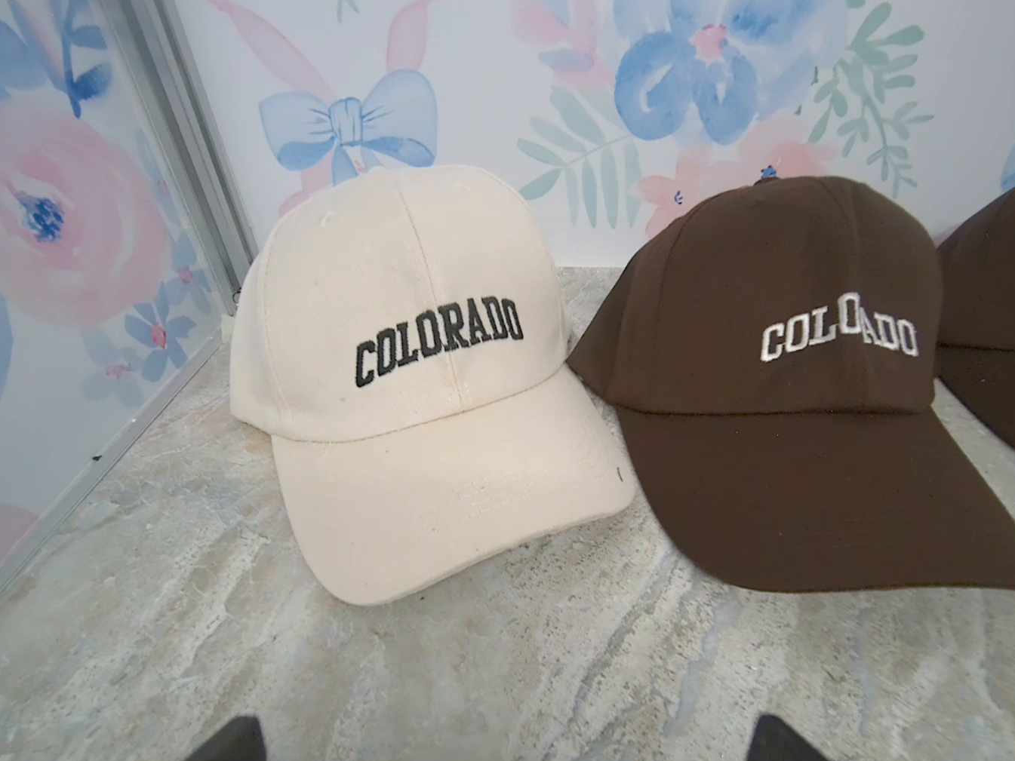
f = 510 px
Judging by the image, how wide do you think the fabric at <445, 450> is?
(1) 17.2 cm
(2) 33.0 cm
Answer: (1) 17.2 cm
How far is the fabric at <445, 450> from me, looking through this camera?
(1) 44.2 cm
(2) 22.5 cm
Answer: (2) 22.5 cm
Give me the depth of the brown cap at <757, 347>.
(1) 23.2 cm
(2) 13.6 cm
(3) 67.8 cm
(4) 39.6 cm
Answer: (1) 23.2 cm
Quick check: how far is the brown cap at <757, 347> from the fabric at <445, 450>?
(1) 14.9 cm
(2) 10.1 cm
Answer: (1) 14.9 cm
